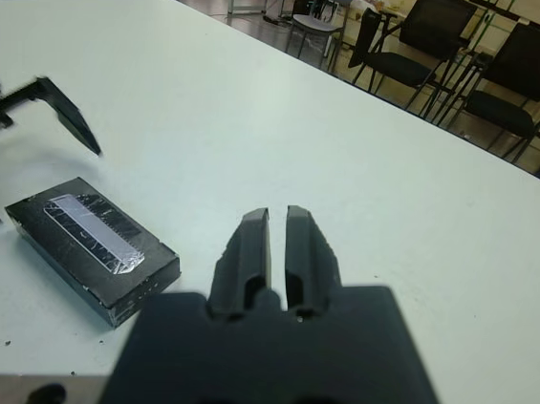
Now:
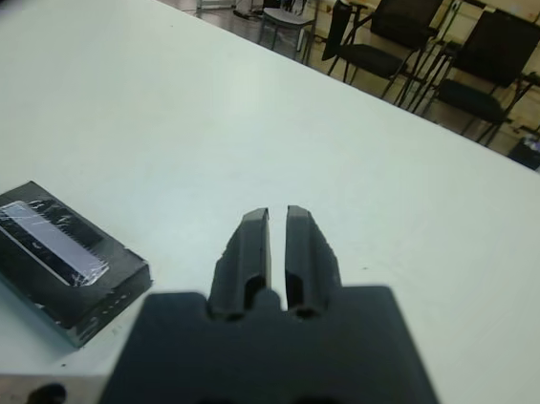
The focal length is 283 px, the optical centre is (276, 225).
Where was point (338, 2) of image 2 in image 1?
[368, 10]
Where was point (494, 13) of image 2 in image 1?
[528, 26]
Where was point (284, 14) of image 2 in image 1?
[313, 21]
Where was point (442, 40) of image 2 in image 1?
[473, 51]
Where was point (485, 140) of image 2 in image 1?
[513, 155]
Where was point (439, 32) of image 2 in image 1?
[470, 43]
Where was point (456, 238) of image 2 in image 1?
[472, 252]
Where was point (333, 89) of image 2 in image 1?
[354, 98]
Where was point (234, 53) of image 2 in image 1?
[263, 61]
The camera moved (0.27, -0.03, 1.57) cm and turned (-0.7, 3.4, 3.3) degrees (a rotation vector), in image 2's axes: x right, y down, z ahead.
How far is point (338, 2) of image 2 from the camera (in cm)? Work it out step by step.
In image 1: (368, 10)
Lens distortion: small
Corrected for the turn = (368, 10) rotated by (0.7, -3.4, -3.3) degrees = (338, 4)
Shift in y = 4 - 2 = 2 px, too small to triangulate
Estimated depth ≈ 207.7 cm
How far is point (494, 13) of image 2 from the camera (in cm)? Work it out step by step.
In image 1: (528, 26)
Lens distortion: too large to triangulate
Estimated depth ≈ 192.3 cm
